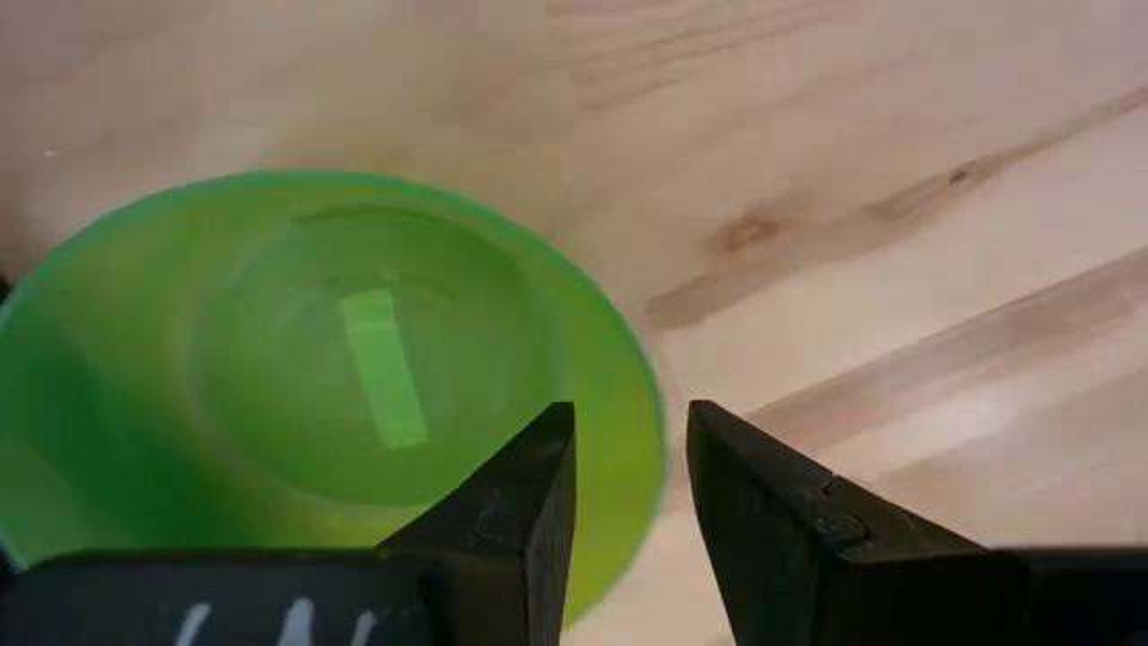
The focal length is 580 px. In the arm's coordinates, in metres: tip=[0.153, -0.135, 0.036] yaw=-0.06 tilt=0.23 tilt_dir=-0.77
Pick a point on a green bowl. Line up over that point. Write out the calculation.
Green bowl: at (289, 341)
Where the gripper would land: (595, 338)
Gap right in the image ≈ -0.070 m
Gap up in the image ≈ 0.005 m
Image right, in the arm's axes = (cos(yaw), sin(yaw)) = (cos(-0.06), sin(-0.06)) = (0.998, -0.060)
Image up, in the arm's axes = (-sin(yaw), cos(yaw)) = (0.060, 0.998)
Move = gap right * image right + gap up * image up = -0.070 * (0.998, -0.060) + 0.005 * (0.060, 0.998) = (-0.070, 0.009) m
Target = tip + move = (0.153, -0.135) + (-0.070, 0.009) = (0.083, -0.126) m
Distance to move = sqrt((-0.070)^2 + 0.009^2) = 0.071 m
Lined up already (within 0.02 m)? 0.071 >= 0.02, so no
